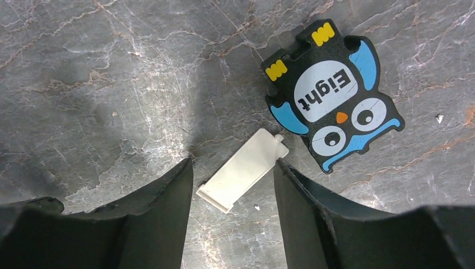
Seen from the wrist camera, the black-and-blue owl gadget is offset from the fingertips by 4.7 centimetres right.
